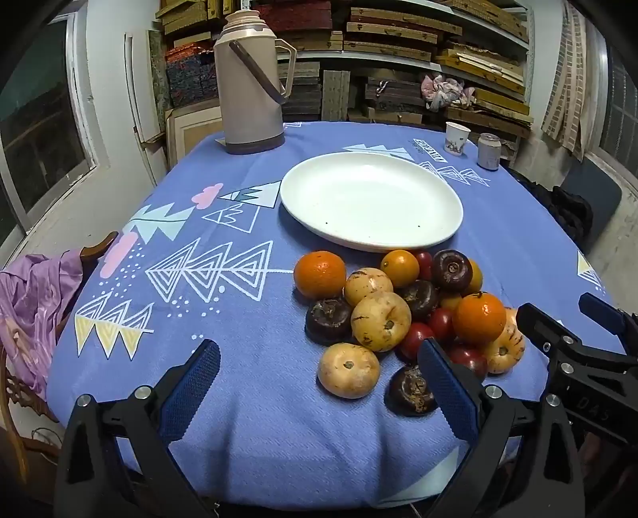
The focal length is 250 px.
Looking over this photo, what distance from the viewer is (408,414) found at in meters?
0.152

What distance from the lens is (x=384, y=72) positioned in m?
1.086

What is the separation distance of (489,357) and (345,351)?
0.127m

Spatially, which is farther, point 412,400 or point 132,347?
point 132,347

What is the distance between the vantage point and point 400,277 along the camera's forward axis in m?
0.222

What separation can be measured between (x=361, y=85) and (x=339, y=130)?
99.9 centimetres

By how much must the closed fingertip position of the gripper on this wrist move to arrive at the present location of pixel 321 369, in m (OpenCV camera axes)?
(0.001, 0.035, 0.034)

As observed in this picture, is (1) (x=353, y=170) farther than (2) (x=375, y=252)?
Yes

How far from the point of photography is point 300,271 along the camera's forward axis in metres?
0.213

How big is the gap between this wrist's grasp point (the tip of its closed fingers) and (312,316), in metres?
0.067

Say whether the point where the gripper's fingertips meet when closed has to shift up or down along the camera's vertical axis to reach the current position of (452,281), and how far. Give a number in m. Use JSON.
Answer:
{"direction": "up", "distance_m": 0.026}

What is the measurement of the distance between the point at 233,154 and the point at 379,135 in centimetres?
40.5

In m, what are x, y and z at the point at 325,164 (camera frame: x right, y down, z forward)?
(0.009, -0.181, 0.389)

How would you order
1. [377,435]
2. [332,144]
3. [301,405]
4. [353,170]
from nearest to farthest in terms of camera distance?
[377,435], [301,405], [353,170], [332,144]

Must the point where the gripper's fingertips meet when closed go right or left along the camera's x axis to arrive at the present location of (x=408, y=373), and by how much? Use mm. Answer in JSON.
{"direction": "right", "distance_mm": 65}

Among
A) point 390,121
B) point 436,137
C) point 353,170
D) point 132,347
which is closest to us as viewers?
point 132,347

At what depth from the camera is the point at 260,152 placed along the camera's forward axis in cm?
52.9

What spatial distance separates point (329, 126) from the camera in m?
0.653

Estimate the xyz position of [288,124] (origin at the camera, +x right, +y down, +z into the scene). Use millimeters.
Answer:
(-100, -458, 663)

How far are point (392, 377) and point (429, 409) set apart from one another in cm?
3.8

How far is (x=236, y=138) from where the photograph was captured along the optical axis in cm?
50.2

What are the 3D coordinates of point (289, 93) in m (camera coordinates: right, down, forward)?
(-0.075, -0.437, 0.486)

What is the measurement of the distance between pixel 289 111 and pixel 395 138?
1.003 meters

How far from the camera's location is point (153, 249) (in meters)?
0.291

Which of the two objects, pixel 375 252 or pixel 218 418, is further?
pixel 375 252

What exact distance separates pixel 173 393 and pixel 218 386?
0.121 metres

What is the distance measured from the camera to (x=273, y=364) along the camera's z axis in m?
0.188
